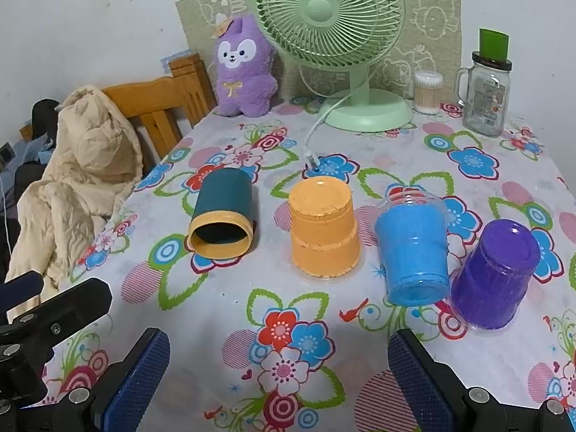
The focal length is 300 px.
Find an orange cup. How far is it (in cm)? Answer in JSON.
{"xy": [324, 228], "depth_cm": 24.4}
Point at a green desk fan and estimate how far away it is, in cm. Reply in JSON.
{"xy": [329, 22], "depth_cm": 31.1}
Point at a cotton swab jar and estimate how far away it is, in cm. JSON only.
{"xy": [427, 91], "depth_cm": 45.0}
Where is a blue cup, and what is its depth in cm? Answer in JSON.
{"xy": [416, 255], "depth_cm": 22.2}
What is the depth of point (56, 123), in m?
0.709
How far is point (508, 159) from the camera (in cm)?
36.1
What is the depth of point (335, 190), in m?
0.248
